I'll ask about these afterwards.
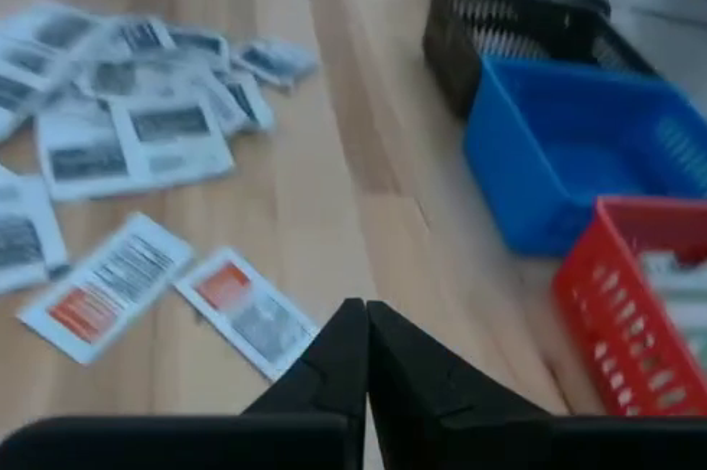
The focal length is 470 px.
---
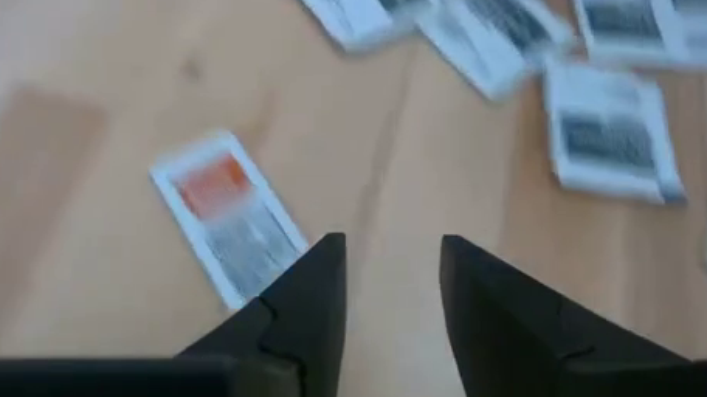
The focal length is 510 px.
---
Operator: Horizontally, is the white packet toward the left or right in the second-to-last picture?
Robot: left
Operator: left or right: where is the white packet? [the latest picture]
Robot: left
